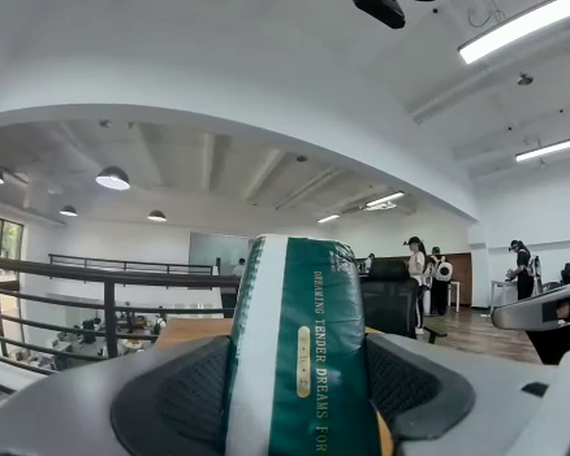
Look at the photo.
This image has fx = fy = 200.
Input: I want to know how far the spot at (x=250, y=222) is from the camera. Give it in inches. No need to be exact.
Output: About 271 in.
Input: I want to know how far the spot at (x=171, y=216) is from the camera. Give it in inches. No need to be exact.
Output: About 230 in.
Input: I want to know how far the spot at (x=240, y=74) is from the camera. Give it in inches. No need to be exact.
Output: About 60 in.
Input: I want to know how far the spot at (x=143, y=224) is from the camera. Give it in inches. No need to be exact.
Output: About 219 in.
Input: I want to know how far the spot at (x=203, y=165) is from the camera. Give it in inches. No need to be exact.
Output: About 195 in.
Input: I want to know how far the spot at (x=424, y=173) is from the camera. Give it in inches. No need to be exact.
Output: About 97 in.
